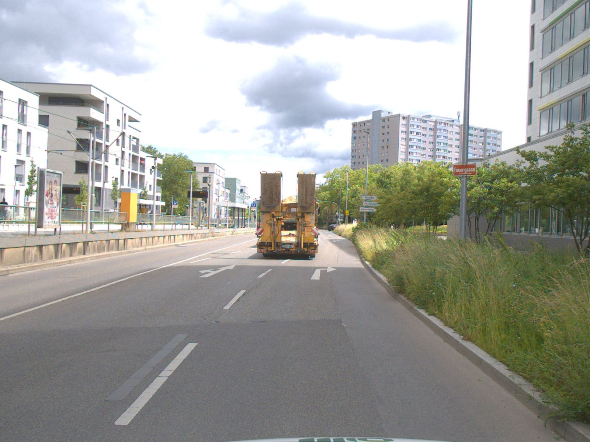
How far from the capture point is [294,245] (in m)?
24.5

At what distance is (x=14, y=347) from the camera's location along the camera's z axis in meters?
7.34

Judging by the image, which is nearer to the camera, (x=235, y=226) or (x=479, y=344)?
(x=479, y=344)

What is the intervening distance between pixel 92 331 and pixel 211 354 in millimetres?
2386

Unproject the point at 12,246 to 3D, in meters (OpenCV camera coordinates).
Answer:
(-8.18, 0.71, 17.55)

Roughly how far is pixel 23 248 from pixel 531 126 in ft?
155

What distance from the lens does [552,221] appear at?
103 feet

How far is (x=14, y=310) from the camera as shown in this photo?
1025 cm

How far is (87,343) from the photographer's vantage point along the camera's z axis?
24.5ft

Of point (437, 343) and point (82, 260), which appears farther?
point (82, 260)

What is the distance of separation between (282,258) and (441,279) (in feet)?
52.1

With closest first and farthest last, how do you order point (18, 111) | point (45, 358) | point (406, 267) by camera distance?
point (45, 358) < point (406, 267) < point (18, 111)

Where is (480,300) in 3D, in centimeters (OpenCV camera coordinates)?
(260, 105, 824)

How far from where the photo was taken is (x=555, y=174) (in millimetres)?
15139

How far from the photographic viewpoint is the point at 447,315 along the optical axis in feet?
29.1

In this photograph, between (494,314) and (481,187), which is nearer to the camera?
(494,314)

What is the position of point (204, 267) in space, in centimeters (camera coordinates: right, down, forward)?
(-298, 148, 1968)

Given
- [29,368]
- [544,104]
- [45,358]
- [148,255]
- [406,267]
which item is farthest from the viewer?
[544,104]

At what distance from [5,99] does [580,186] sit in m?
59.0

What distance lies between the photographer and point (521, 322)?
681cm

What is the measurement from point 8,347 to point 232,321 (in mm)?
3195

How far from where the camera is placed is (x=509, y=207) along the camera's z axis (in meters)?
23.2

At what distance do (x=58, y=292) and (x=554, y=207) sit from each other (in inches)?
451
